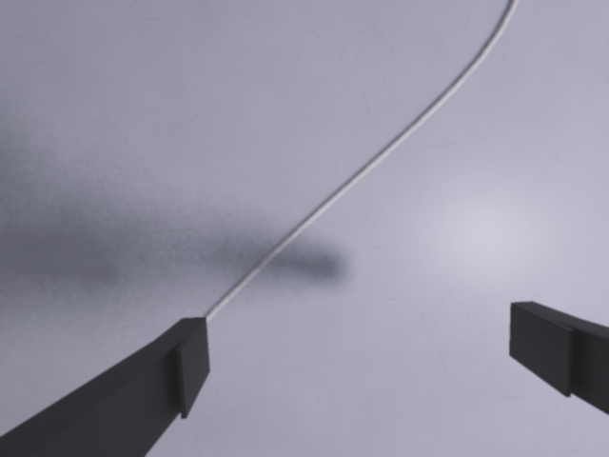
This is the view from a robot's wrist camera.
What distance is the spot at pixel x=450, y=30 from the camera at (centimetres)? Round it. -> It's 17 cm away.
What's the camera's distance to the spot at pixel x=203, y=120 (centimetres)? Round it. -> That's 17 cm.
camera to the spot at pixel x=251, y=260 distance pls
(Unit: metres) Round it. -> About 0.18 m.
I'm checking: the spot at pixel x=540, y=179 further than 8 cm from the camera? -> yes
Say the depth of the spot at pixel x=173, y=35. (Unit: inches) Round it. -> Close to 7 in.
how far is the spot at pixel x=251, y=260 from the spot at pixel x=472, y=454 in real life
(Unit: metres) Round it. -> I'd say 0.19 m.
